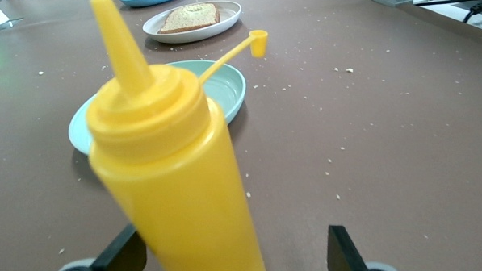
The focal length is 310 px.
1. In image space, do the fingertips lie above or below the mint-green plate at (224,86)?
below
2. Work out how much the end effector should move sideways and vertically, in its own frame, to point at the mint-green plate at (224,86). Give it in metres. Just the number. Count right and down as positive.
[-0.031, -0.072]
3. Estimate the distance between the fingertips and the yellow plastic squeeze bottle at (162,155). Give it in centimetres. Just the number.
9.0
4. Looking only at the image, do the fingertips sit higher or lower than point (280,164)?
lower
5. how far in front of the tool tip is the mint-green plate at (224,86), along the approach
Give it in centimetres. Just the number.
23.6
